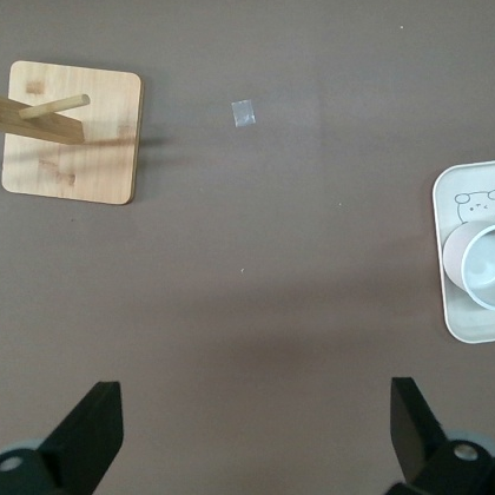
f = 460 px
Question: Point to the small tape square, then give the depth in cm.
Answer: (244,113), 55.8 cm

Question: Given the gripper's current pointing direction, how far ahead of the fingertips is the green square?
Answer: I can't tell, because I don't see any green square.

